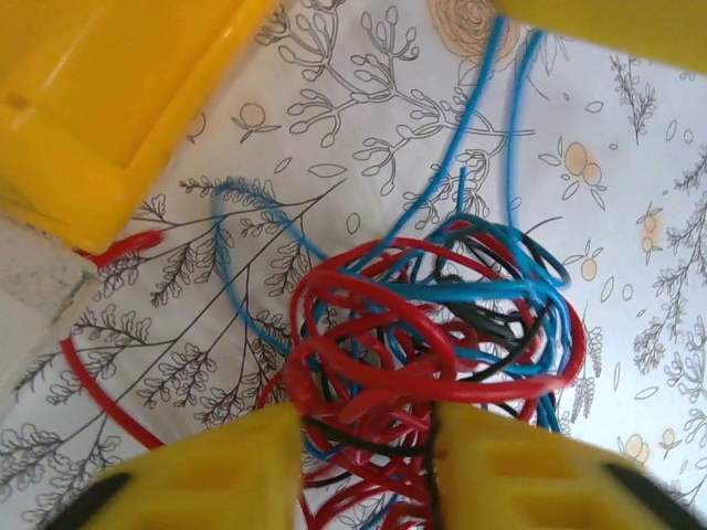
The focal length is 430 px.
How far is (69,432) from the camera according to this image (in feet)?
0.332

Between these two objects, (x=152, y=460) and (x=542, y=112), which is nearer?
(x=152, y=460)

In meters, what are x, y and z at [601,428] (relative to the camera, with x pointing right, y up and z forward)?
(0.093, -0.062, 0.162)

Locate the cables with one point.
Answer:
(431, 331)

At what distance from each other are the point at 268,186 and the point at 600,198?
12.8cm

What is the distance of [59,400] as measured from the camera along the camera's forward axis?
0.101 metres

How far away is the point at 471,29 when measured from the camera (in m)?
0.147

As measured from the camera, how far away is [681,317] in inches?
7.13

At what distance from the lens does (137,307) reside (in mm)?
107

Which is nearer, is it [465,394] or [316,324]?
[465,394]

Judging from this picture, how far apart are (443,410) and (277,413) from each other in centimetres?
3.2

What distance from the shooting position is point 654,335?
0.175 m

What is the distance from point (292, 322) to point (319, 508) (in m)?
0.054

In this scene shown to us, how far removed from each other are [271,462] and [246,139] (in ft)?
0.280

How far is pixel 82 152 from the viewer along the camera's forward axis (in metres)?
0.068

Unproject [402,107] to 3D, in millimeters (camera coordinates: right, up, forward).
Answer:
(14, 50, 137)

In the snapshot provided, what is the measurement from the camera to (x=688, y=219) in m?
0.185

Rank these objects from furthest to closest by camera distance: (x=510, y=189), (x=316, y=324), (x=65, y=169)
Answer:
(x=510, y=189), (x=316, y=324), (x=65, y=169)
